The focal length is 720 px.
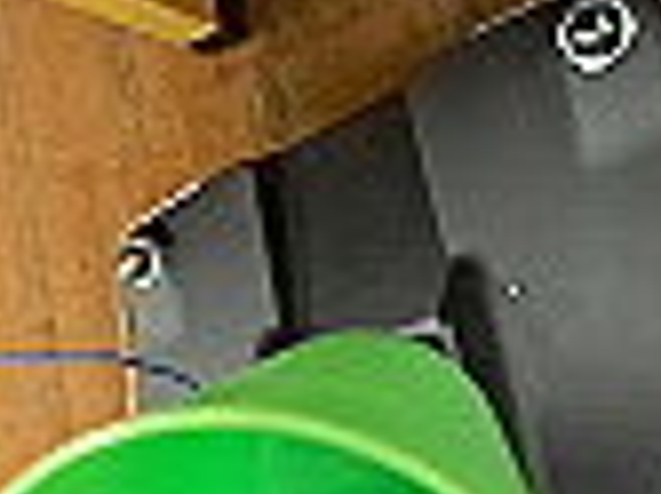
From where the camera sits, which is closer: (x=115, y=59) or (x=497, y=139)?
(x=497, y=139)

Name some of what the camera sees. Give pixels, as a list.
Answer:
- bright green bowl [258, 490]

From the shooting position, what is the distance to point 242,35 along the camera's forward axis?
1.110 m

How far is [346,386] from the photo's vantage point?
149 millimetres

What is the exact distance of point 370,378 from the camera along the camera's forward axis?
153mm

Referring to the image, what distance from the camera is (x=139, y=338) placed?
0.822m

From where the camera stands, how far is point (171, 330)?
2.595 feet

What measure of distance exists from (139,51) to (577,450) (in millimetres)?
1008

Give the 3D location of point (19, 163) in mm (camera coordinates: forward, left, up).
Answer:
(1450, 591, 161)

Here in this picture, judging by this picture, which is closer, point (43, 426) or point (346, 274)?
point (346, 274)

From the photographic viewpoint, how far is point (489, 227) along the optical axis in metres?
0.561

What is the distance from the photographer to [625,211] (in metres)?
0.500

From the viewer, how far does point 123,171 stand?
50.06 inches

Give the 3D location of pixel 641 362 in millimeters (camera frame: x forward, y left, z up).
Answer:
(489, -219, -82)

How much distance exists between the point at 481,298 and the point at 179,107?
774 mm

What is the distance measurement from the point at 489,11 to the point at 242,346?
0.502 metres

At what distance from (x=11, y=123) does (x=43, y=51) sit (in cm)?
16.1

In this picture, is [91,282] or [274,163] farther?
[91,282]
